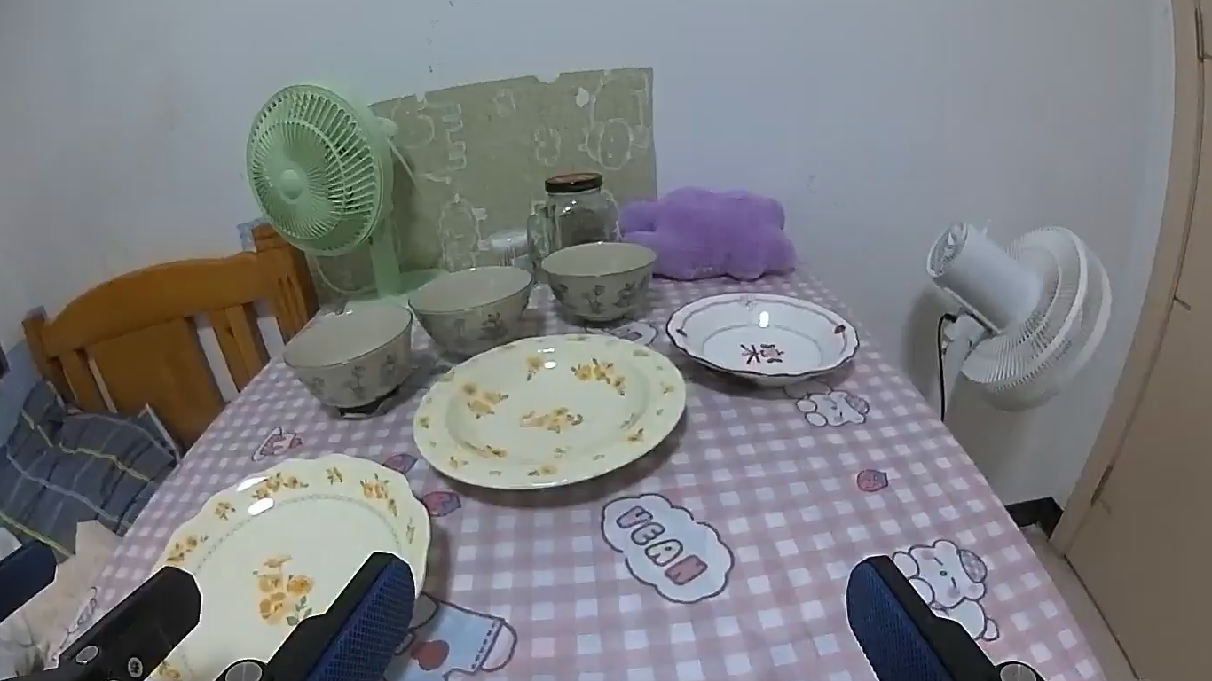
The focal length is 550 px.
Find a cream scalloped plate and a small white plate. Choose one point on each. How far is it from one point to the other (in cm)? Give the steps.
Cream scalloped plate: at (552, 409), depth ≈ 44.4 cm
Small white plate: at (768, 340), depth ≈ 52.5 cm
Offset in the image plane ≈ 21.1 cm
Depth offset = 52.5 - 44.4 = 8.1 cm
Straight-line distance = sqrt(offset in the image plane^2 + depth offset^2) = sqrt(21.1^2 + 8.1^2) = 22.6 cm
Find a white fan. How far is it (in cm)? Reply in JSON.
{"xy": [1034, 301], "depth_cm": 58.6}
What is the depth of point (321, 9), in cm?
53.8
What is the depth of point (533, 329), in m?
0.590
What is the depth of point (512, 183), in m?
0.713
